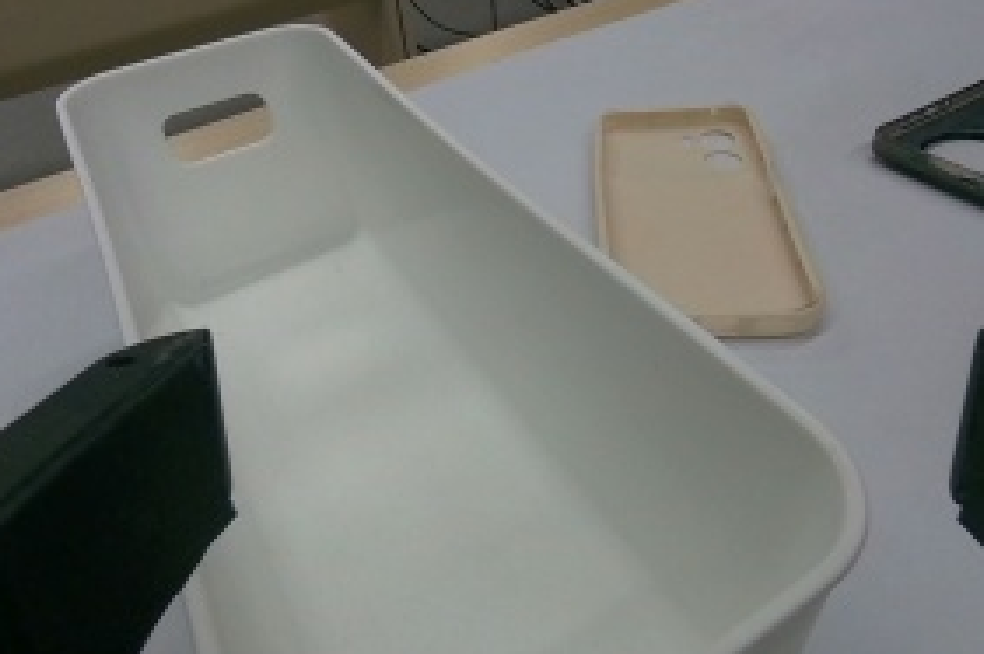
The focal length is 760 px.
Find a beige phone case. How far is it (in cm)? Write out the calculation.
Position in the image: (695, 222)
Edge pixels: (602, 229), (794, 218)
Apparent span = sqrt((794 - 602)^2 + (229 - 218)^2) = 192 px
Actual span ≈ 8.4 cm
Depth = focal length * actual span / apparent span = 760 * 8.4 / 192 = 33.2 cm
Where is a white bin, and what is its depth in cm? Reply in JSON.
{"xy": [548, 533], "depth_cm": 22.2}
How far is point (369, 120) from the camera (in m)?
0.27
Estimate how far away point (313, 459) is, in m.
0.25
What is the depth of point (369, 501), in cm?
23.4
